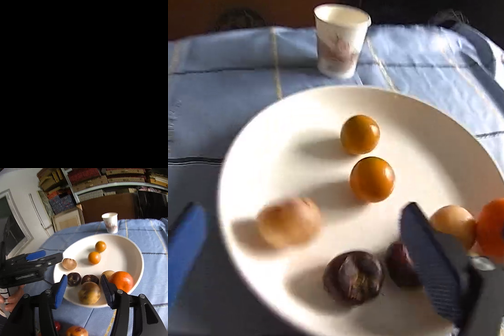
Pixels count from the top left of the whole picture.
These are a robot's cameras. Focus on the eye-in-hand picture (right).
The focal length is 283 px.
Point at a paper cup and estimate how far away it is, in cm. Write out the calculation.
Location: (341, 39)
Endpoints: (317, 41), (364, 41)
Span in pixels = 364 - 317 = 47 px
Real span ≈ 6.0 cm
Depth = focal length × real span / span in pixels = 283 × 6.0 / 47 = 36.1 cm
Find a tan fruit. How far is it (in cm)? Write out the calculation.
Location: (290, 222)
Endpoints: (258, 232), (320, 214)
Span in pixels = √((320 - 258)² + (232 - 214)²) = 65 px
Real span ≈ 4.4 cm
Depth = focal length × real span / span in pixels = 283 × 4.4 / 65 = 19.2 cm
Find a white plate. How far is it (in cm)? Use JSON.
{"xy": [443, 124], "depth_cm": 27.9}
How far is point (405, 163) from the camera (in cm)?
27.0
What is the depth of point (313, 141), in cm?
27.7
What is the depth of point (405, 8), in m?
1.085
